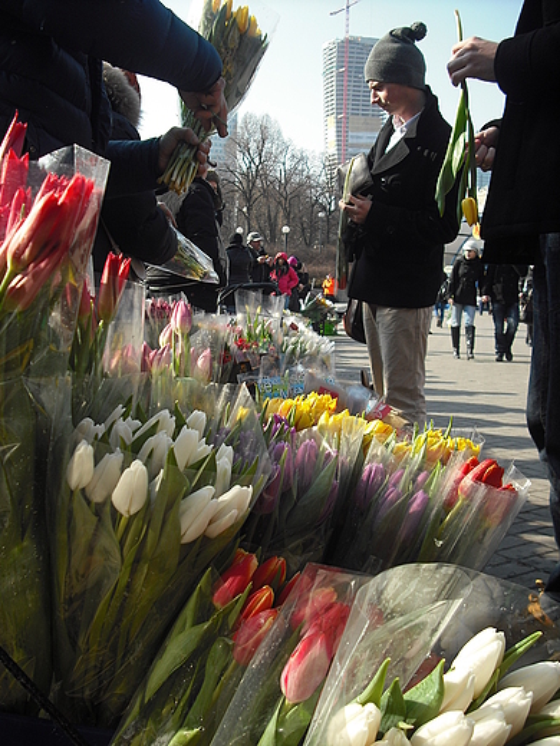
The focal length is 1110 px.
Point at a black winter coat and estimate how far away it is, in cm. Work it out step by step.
Pixel: (405, 218)
Edge pixels: (391, 304), (425, 89)
Size in the image = sqrt((425 - 391)**2 + (304 - 89)**2) = 218 px
Actual size ~ 79.1 cm
Depth = focal length * actual size / size in the image = 1110 * 79.1 / 218 = 402.8 cm
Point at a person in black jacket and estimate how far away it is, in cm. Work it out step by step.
Pixel: (401, 221)
Edge pixels: (404, 29), (404, 416)
Size in the image = 416 - 29 = 387 px
Actual size ~ 141.0 cm
Depth = focal length * actual size / size in the image = 1110 * 141.0 / 387 = 404.4 cm
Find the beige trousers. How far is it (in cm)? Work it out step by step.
Pixel: (399, 356)
Edge pixels: (391, 309), (409, 422)
Size in the image = sqrt((409 - 391)**2 + (422 - 309)**2) = 114 px
Actual size ~ 42.0 cm
Depth = focal length * actual size / size in the image = 1110 * 42.0 / 114 = 408.9 cm
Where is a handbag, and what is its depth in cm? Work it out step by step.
Pixel: (355, 320)
Edge pixels: (351, 299), (358, 340)
Size in the image = sqrt((358 - 351)**2 + (340 - 299)**2) = 42 px
Actual size ~ 16.8 cm
Depth = focal length * actual size / size in the image = 1110 * 16.8 / 42 = 444.0 cm
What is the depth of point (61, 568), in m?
2.128
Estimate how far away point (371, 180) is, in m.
4.080
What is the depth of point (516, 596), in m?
2.069
